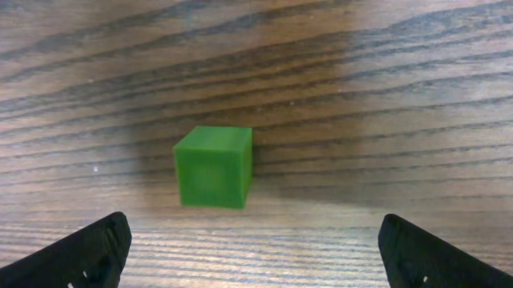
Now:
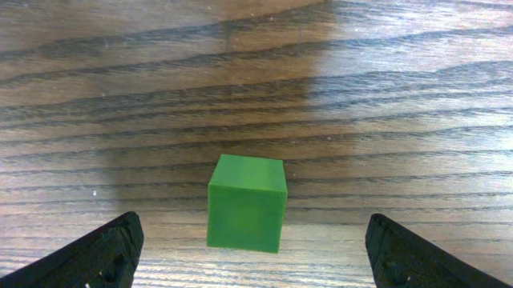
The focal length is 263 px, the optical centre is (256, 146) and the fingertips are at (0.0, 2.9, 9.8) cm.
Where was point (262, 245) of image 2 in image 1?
[226, 201]
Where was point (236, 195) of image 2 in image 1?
[199, 157]
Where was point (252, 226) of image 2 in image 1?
[216, 184]
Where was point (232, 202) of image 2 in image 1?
[196, 164]
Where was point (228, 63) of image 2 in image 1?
[190, 41]
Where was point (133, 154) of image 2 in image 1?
[122, 132]
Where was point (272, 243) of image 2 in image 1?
[236, 199]
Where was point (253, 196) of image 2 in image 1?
[213, 156]
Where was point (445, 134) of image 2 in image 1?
[406, 90]
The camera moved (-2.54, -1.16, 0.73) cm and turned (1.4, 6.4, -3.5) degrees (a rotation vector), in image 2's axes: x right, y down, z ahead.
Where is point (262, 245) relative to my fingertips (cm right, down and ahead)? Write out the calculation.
In image 1: (226, 201)
Lens distortion: small
With the camera's turn undone = (226, 201) rotated by (-1.4, -6.4, 3.5) degrees = (192, 206)
Shift in x = 192 - 262 = -70 px
Pixels from centre = 192 - 256 = -64 px
Depth = (focal length * move right - pixels from centre * move ahead) / shift = (263 * (-2.54) - (-64) * 0.73) / (-70) = (-668.02 - (-46.72)) / (-70) = -621.3 / (-70) = 8.9 cm
Right of the camera = (x - centre x) * depth / focal length = (262 - 256) * 8.9 / 263 = 0.2 cm
Down from the camera = (y - centre y) * depth / focal length = (245 - 146) * 8.9 / 263 = 3.4 cm
Offset = (right, down, depth) - fingertips = (0.2, 3.4, 8.9) - (0.0, 2.9, 9.8) = (0.2, 0.5, -0.9) cm
Between the fingers? yes
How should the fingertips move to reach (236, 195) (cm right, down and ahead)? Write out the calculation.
In image 1: (199, 157)
Lens distortion: small
With the camera's turn undone = (199, 157) rotated by (-1.4, -6.4, 3.5) degrees = (166, 159)
Shift in x = 166 - 236 = -70 px
Pixels from centre = 166 - 256 = -90 px
Depth = (focal length * move right - pixels from centre * move ahead) / shift = (263 * (-2.54) - (-90) * 0.73) / (-70) = (-668.02 - (-65.7)) / (-70) = -602.32 / (-70) = 8.6 cm
Right of the camera = (x - centre x) * depth / focal length = (236 - 256) * 8.6 / 263 = -0.7 cm
Down from the camera = (y - centre y) * depth / focal length = (195 - 146) * 8.6 / 263 = 1.6 cm
Offset = (right, down, depth) - fingertips = (-0.7, 1.6, 8.6) - (0.0, 2.9, 9.8) = (-0.7, -1.3, -1.2) cm
Between the fingers? maybe
